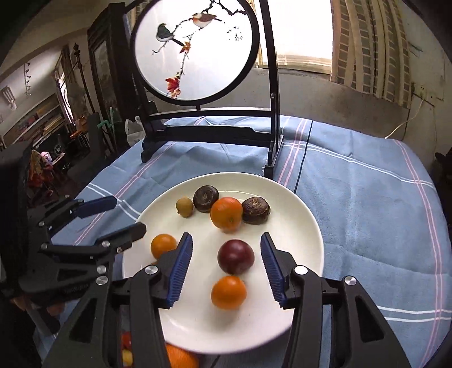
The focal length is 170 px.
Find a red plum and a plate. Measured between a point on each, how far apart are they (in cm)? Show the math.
Red plum: pixel (236, 256), depth ≈ 17.4 cm
Plate: pixel (299, 226), depth ≈ 21.1 cm
Gap in the image plane ≈ 8.8 cm
Depth gap = 21.1 − 17.4 = 3.7 cm
Total distance = √(gap in the image plane² + depth gap²) = √(8.8² + 3.7²) = 9.5 cm
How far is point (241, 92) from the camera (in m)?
0.942
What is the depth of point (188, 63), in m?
0.277
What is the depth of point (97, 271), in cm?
8.3
